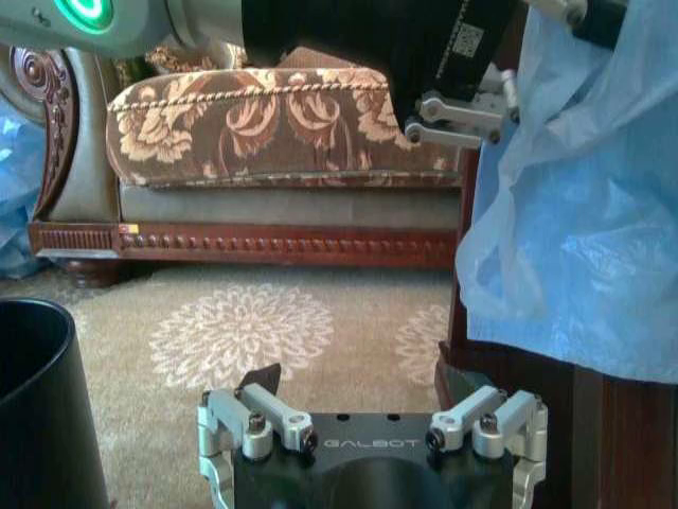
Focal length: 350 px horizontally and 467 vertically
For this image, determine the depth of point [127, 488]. 501 millimeters
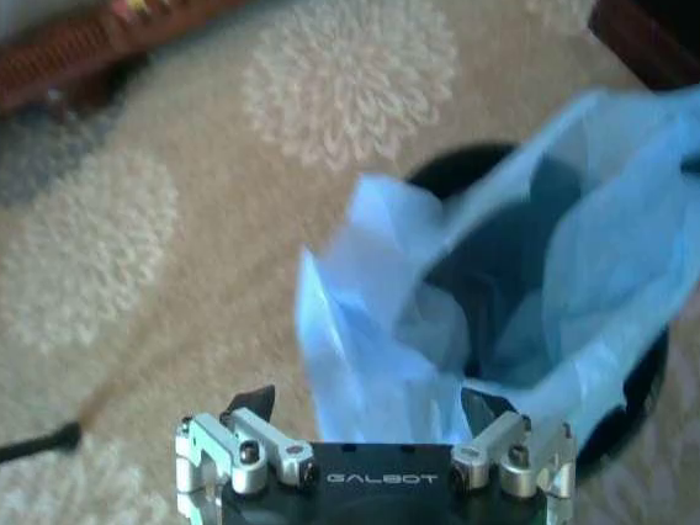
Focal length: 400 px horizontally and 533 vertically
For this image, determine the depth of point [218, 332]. 597 millimeters
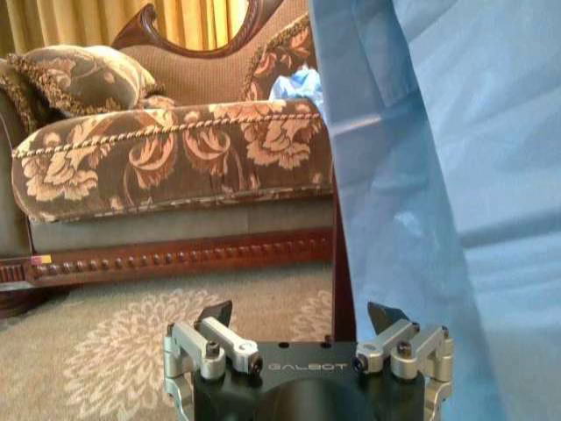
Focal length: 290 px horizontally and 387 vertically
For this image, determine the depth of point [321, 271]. 1060 millimeters
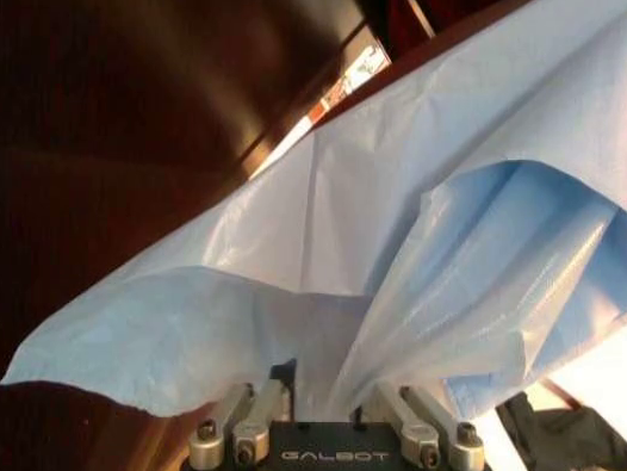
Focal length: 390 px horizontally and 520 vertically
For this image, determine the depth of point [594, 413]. 1998 millimeters
